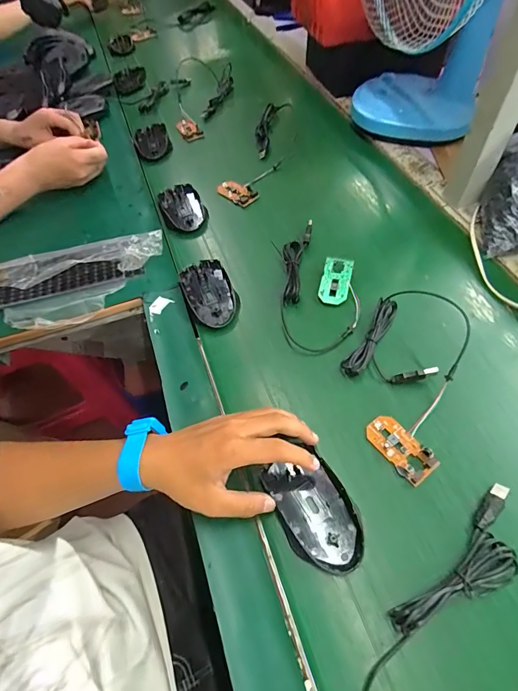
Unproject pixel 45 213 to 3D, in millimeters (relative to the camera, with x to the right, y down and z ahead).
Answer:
(-344, -213, 620)

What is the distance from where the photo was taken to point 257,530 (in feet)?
1.122

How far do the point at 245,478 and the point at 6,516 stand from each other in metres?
0.224

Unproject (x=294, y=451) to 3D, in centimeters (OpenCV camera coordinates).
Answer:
(3.0, 9.0, 32.6)

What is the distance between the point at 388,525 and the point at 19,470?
0.345 metres

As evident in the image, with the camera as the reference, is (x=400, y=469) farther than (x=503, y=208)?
No

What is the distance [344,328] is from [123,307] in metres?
0.287

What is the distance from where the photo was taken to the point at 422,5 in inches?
19.91

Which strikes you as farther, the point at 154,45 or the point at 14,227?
the point at 154,45

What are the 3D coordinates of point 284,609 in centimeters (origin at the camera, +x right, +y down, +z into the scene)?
(2.1, 21.5, 31.3)

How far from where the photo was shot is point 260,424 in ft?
1.127

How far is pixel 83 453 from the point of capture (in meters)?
0.364

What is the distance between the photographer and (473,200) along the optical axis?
1.825ft

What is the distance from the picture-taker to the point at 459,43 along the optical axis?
0.633 metres

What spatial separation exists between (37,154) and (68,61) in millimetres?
451

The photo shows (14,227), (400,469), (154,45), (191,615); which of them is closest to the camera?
(400,469)

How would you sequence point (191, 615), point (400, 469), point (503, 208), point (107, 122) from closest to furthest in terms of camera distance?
point (400, 469) < point (191, 615) < point (503, 208) < point (107, 122)

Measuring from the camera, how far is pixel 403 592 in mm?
310

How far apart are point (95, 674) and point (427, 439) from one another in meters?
0.389

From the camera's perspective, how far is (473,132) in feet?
1.601

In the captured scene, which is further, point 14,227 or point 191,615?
point 14,227

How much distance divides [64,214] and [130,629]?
1.907 feet

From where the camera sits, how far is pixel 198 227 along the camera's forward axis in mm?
583
